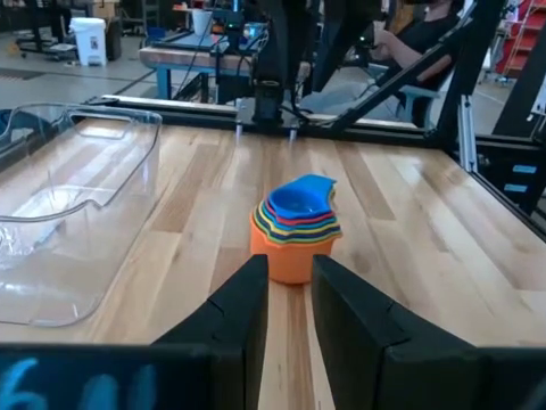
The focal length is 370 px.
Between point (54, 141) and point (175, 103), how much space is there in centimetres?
28.4

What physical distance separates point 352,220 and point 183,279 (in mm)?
232

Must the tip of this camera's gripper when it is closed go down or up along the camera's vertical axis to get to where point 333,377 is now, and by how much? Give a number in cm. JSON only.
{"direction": "down", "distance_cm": 2.0}

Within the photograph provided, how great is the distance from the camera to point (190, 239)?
1.326ft

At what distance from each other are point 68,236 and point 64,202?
0.740 ft

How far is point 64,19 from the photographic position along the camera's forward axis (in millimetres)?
4416

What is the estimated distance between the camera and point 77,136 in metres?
0.632

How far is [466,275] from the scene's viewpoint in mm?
400

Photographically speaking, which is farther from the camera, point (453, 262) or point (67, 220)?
point (453, 262)

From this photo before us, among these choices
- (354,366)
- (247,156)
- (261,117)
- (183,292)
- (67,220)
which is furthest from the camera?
(261,117)

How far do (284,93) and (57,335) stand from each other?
2.061ft

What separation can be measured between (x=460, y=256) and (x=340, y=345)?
0.401 metres

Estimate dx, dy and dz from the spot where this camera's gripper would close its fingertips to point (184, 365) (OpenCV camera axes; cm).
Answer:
(-1.5, -0.5, -7.5)

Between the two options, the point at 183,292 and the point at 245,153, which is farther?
the point at 245,153

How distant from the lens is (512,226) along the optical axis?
0.507 meters

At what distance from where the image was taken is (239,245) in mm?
403

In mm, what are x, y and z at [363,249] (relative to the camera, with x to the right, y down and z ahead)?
(102, 51, 421)

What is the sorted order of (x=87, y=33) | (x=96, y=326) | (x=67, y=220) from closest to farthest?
(x=67, y=220), (x=96, y=326), (x=87, y=33)

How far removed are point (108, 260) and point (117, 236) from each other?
0.042 metres

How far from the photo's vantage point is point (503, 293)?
0.378m

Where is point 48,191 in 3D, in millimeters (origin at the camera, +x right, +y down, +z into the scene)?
(-288, -17, 460)

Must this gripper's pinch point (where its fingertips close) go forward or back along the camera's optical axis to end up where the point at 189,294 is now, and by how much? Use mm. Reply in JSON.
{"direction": "forward", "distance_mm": 220}

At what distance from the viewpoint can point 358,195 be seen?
1.780 ft

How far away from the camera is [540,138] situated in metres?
0.785

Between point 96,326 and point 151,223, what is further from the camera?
point 151,223

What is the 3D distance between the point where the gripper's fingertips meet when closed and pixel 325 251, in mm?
238

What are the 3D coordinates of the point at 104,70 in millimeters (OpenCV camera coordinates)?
(-2028, -1619, 4343)
